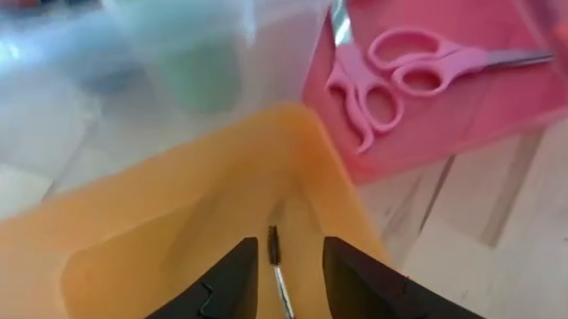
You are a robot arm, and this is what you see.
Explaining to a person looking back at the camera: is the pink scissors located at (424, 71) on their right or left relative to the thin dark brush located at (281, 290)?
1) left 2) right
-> 1
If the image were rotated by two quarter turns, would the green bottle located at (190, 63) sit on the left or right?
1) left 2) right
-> 2
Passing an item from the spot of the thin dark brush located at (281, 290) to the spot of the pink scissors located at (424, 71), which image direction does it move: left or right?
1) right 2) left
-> 1
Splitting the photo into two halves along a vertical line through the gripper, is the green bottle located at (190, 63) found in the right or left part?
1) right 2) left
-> 2
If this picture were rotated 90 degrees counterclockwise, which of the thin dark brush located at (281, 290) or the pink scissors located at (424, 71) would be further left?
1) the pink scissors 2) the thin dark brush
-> 1
